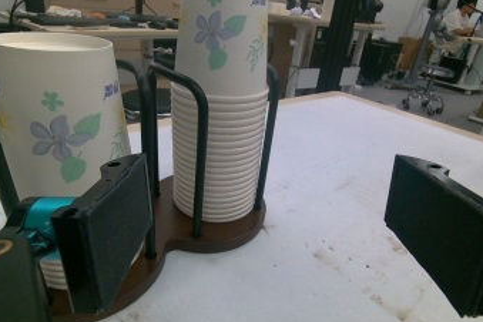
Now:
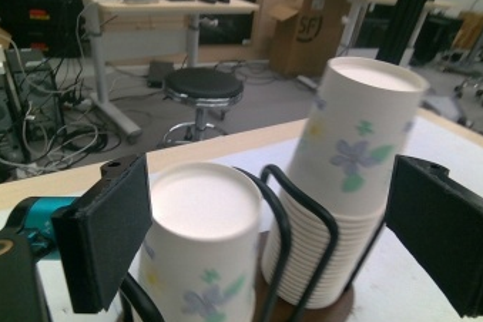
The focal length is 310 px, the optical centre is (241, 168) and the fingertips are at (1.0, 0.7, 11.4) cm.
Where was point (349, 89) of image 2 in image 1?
out of view
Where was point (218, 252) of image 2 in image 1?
[57, 71]
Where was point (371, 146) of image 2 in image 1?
[224, 16]
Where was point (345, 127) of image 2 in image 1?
[200, 2]
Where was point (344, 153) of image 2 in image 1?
[203, 28]
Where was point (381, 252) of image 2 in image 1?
[300, 187]
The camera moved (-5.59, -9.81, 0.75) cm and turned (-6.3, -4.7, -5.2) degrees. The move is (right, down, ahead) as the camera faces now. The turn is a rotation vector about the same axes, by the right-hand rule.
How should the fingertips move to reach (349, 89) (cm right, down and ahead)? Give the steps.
Match in image 1: out of view, so can't triangulate
Depth by eye ~ 15.8 cm
Right of the camera = (x - centre x) * depth / focal length = (349 - 241) * 15.8 / 310 = 5.5 cm
Down from the camera = (y - centre y) * depth / focal length = (89 - 168) * 15.8 / 310 = -4.0 cm
Offset = (right, down, depth) - fingertips = (5.5, -4.0, 15.8) - (1.0, 0.7, 11.4) = (4.5, -4.7, 4.4) cm
Is that point where the fingertips would close? no
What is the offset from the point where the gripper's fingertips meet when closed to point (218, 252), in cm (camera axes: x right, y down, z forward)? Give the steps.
Match in image 1: (57, 71)
Lens distortion: small
Corrected for the turn = (57, 71) rotated by (6.3, 4.7, 5.2) degrees = (94, 22)
Disparity in y = 22 - 252 = -230 px
Pixels from centre = 22 - 168 = -146 px
Depth = (focal length * move down - pixels from centre * move ahead) / disparity = (310 * (-9.81) - (-146) * 0.75) / (-230) = (-3041.1 - (-109.5)) / (-230) = -2931.6 / (-230) = 12.7 cm
Right of the camera = (x - centre x) * depth / focal length = (218 - 241) * 12.7 / 310 = -0.9 cm
Down from the camera = (y - centre y) * depth / focal length = (252 - 168) * 12.7 / 310 = 3.4 cm
Offset = (right, down, depth) - fingertips = (-0.9, 3.4, 12.7) - (1.0, 0.7, 11.4) = (-1.9, 2.7, 1.3) cm
Is that point where the fingertips would close? no
